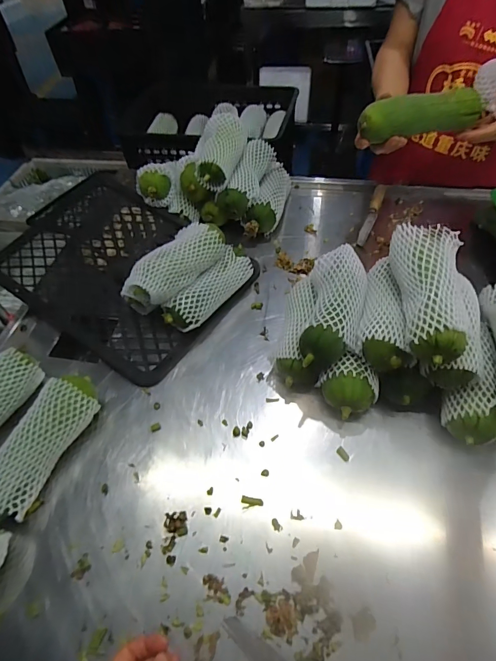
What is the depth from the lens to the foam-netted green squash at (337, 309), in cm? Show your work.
Edge pixels: (343, 245), (324, 371)
Real span across the view: about 19.9 cm
Apparent span = sqrt((343 - 324)^2 + (371 - 245)^2) = 127 px
Focal length: about 380 px
Distance from the camera = focal length * real span / apparent span = 380 * 19.9 / 127 = 59.5 cm
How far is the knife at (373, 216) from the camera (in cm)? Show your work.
Edge pixels: (382, 185), (359, 247)
Real span across the view: about 14.9 cm
Apparent span = sqrt((382 - 359)^2 + (247 - 185)^2) = 66 px
Distance from the camera = focal length * real span / apparent span = 380 * 14.9 / 66 = 85.8 cm
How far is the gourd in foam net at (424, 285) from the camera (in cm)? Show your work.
Edge pixels: (423, 225), (434, 362)
Real span across the view: about 19.0 cm
Apparent span = sqrt((434 - 423)^2 + (362 - 225)^2) = 137 px
Distance from the camera = focal length * real span / apparent span = 380 * 19.0 / 137 = 52.7 cm
